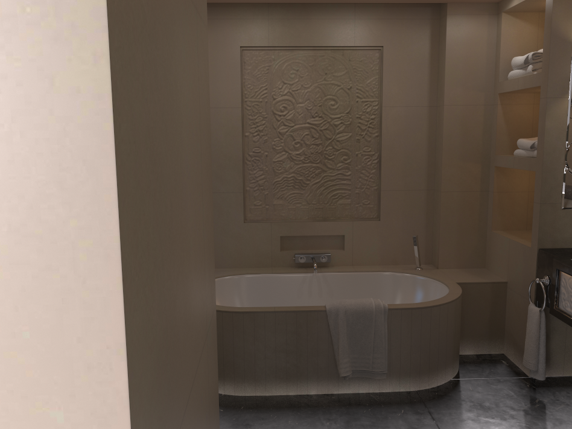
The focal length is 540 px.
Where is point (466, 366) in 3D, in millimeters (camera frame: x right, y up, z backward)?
(1229, -1034, -3630)

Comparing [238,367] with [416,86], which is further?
[416,86]

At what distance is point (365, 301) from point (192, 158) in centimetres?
246

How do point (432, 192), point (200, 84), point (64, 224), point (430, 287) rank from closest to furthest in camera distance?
point (64, 224) → point (200, 84) → point (430, 287) → point (432, 192)

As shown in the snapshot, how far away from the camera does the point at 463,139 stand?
13.1 feet

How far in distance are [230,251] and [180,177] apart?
344 centimetres

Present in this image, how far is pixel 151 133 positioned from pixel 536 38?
156 inches

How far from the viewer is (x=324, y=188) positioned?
418 cm

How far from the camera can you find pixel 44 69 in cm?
43

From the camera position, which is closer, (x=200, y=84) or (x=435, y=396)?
(x=200, y=84)

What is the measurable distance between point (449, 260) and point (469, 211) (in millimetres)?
405

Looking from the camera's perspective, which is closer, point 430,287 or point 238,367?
point 238,367

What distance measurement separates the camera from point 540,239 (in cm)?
333

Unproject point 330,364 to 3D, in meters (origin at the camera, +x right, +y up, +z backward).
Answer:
(0.27, -0.91, -3.24)

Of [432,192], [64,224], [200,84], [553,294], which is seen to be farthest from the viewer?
[432,192]

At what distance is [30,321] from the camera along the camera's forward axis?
46 cm

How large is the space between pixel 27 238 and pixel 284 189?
12.2ft

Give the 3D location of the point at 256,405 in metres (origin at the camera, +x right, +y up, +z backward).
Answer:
(-0.17, -1.12, -3.13)

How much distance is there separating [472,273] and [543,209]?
2.83ft

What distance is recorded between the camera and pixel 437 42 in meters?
4.02

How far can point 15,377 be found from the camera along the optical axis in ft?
1.52

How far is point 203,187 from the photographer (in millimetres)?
1057

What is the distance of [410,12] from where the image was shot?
3.98m
